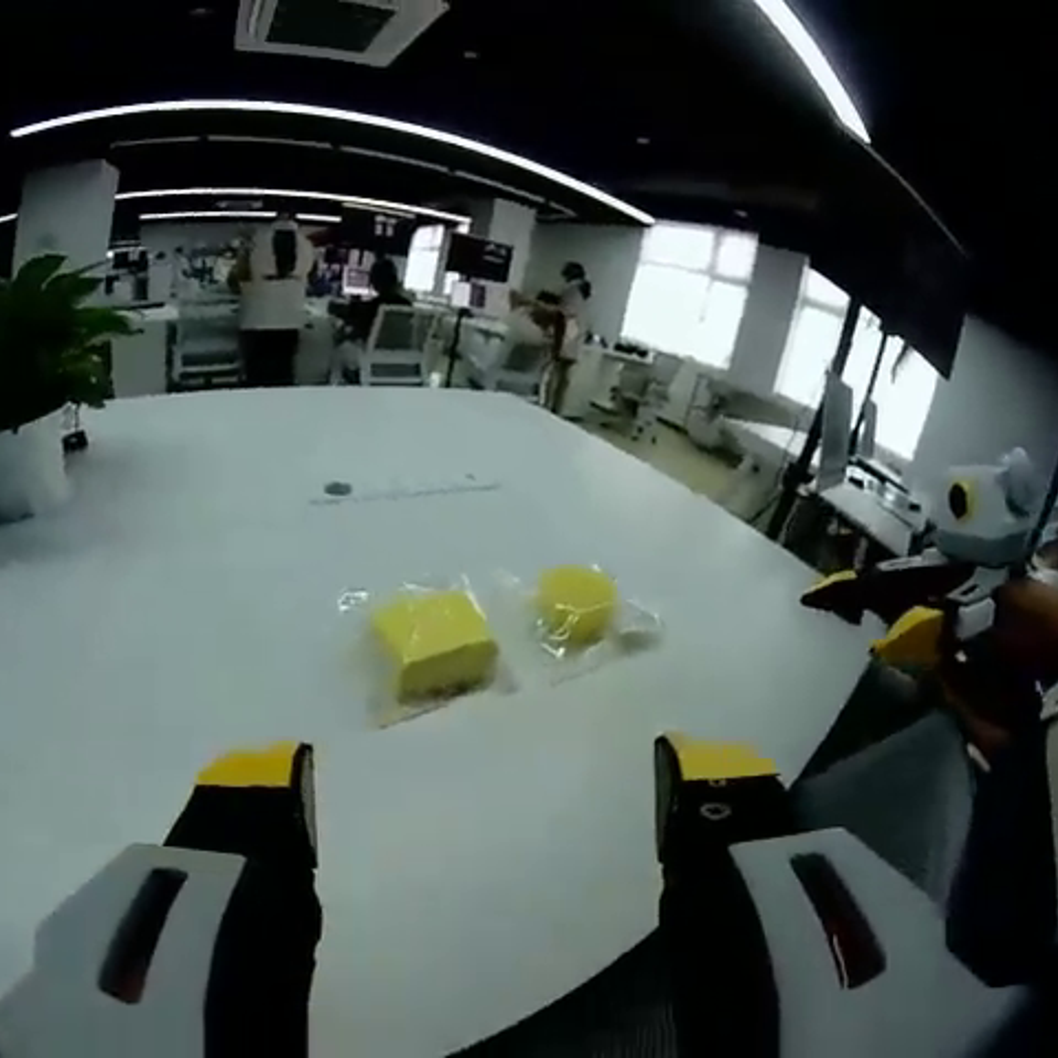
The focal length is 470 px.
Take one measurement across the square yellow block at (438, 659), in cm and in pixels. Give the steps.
Real size ≈ 9.4 cm
Opposite edges: (421, 589), (448, 698)
Size in pixels = √((448 - 421)² + (698 - 589)²) = 112 px
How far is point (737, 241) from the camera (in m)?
4.026
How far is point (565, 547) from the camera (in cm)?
59.4
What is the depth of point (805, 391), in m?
3.834
